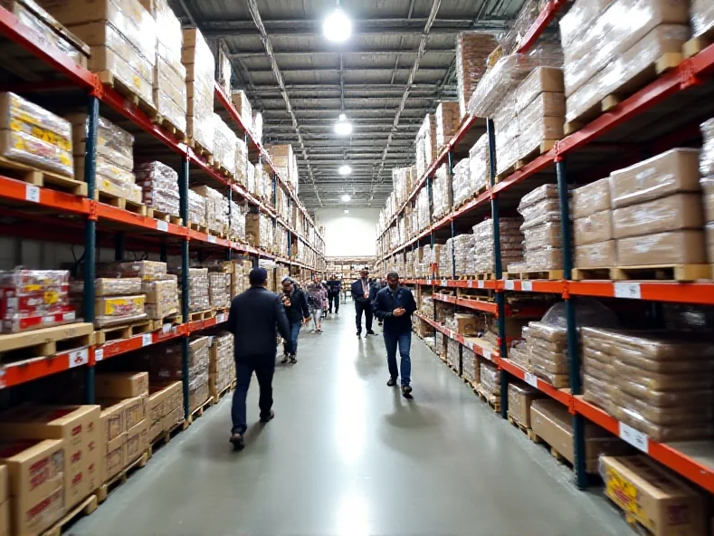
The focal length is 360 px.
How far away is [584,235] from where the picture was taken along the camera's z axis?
2.86m

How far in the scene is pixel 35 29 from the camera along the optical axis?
2387 mm

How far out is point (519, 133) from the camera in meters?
3.73

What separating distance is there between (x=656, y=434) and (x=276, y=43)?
33.3 feet

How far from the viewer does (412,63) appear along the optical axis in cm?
1001

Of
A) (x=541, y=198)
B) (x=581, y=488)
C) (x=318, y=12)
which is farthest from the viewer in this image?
(x=318, y=12)

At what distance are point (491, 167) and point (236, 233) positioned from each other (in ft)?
13.9

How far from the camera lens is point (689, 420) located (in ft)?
7.10

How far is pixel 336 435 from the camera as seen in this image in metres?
4.00

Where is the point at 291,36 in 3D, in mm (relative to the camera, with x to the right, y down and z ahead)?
(-1522, -5398, 8470)

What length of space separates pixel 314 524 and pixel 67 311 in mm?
2377

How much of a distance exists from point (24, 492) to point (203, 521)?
1076mm

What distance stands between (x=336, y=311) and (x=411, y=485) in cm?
1491

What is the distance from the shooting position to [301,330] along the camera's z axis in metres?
12.5

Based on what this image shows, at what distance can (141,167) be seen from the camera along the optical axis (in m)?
3.94

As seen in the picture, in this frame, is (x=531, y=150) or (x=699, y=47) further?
(x=531, y=150)

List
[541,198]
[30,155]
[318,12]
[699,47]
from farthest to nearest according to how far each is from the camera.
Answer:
[318,12] → [541,198] → [30,155] → [699,47]

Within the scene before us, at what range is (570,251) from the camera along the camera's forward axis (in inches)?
122

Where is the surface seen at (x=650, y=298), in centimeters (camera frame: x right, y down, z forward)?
(175, 18, 216)

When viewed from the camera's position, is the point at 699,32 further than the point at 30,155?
No

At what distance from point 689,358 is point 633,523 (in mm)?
1134

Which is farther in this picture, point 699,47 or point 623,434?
point 623,434

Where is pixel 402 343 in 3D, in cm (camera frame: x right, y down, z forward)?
(68, 114, 546)
